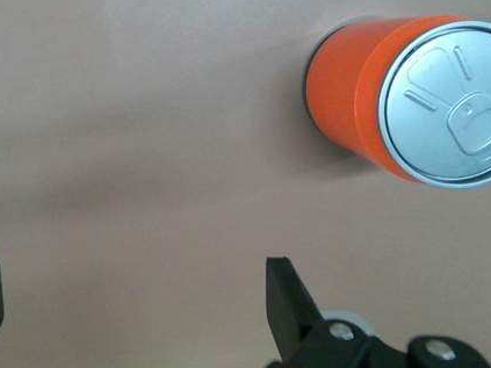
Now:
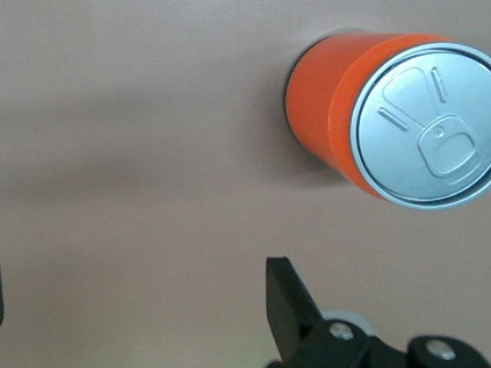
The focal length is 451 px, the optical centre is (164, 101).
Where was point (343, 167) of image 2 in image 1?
[372, 153]
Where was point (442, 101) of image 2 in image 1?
[468, 79]
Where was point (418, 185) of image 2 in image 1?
[451, 164]
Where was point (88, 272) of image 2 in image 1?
[124, 280]
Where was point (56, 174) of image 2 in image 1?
[84, 185]
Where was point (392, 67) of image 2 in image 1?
[415, 50]
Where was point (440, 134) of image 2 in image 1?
[468, 111]
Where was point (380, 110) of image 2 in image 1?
[406, 93]
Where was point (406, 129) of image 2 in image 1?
[434, 109]
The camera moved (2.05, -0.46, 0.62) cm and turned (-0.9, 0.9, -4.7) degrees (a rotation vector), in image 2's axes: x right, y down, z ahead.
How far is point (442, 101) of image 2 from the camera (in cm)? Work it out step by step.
In image 1: (468, 79)
Lens distortion: small
With the camera's turn undone = (468, 79) rotated by (0.9, -0.9, 4.7) degrees = (459, 97)
Parallax in x = 459 - 442 = 17 px
Pixels from centre = 459 - 164 = 295 px
Depth = (focal length · move right - pixels from centre · move ahead) / parallax = (451 · 2.05 - 295 · 0.62) / 17 = (924.55 - 182.9) / 17 = 741.65 / 17 = 43.6 cm
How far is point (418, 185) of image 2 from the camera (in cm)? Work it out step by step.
In image 1: (451, 164)
Lens distortion: small
With the camera's turn undone = (451, 164) rotated by (0.9, -0.9, 4.7) degrees = (435, 179)
Parallax in x = 435 - 418 = 17 px
Pixels from centre = 435 - 164 = 271 px
Depth = (focal length · move right - pixels from centre · move ahead) / parallax = (451 · 2.05 - 271 · 0.62) / 17 = (924.55 - 168.02) / 17 = 756.53 / 17 = 44.5 cm
